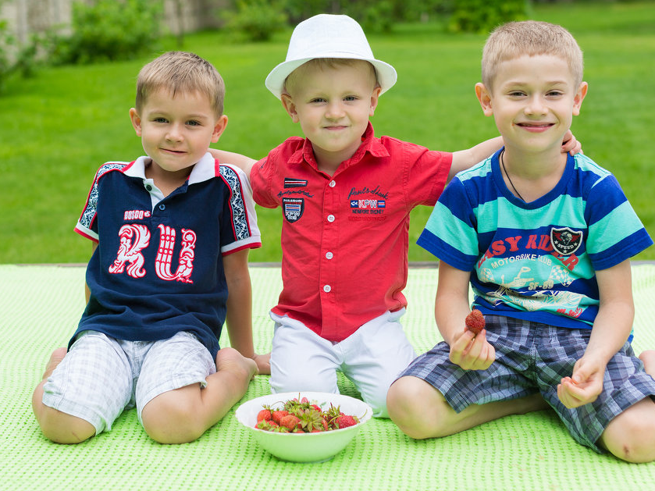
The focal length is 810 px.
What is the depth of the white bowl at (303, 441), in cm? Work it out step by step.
Edges: (235, 416), (372, 416)
Actual span ≈ 35.5 cm
Span in the image = 372 − 235 = 137 px
Depth = focal length × actual span ÷ span in the image = 810 × 35.5 ÷ 137 = 209.9 cm
